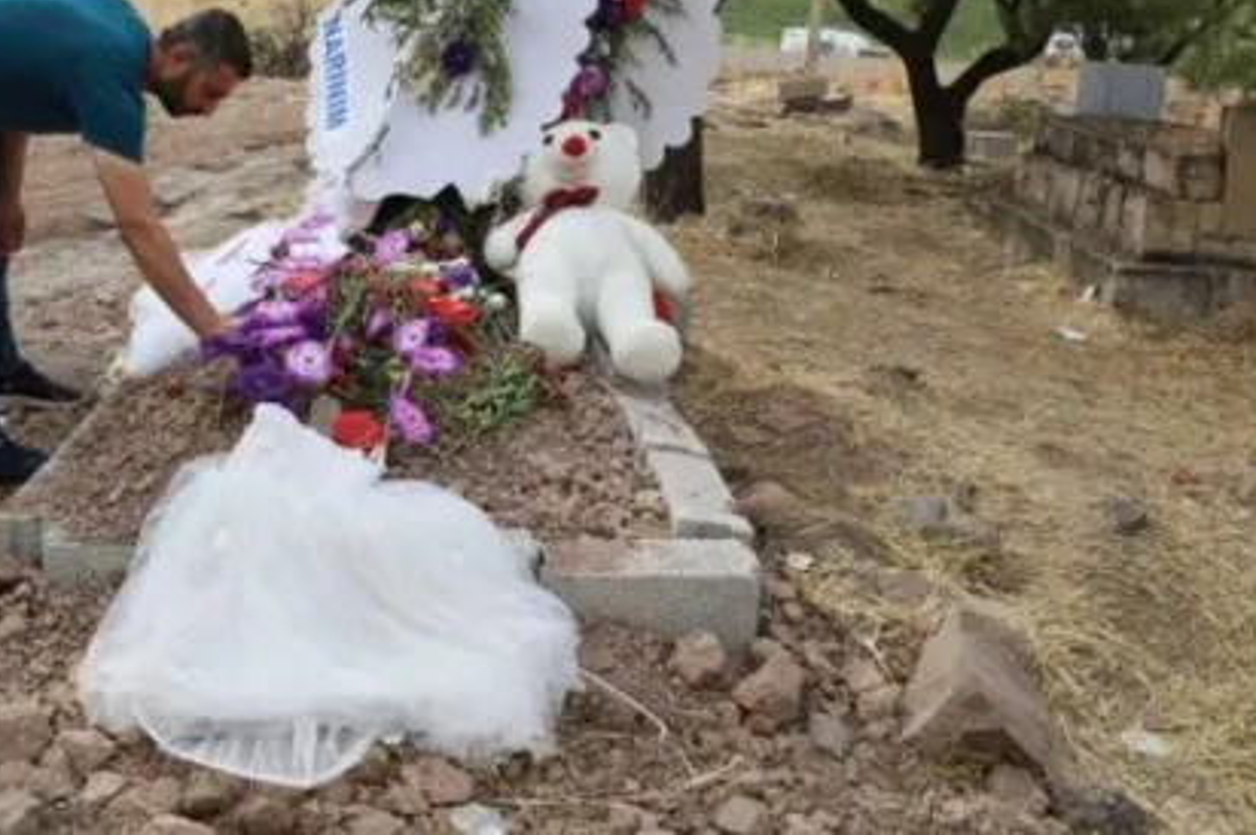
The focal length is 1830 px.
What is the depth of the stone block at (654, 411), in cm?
426.2
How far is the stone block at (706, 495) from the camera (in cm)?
380.7
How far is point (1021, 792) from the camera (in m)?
3.18
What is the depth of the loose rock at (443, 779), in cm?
304.3
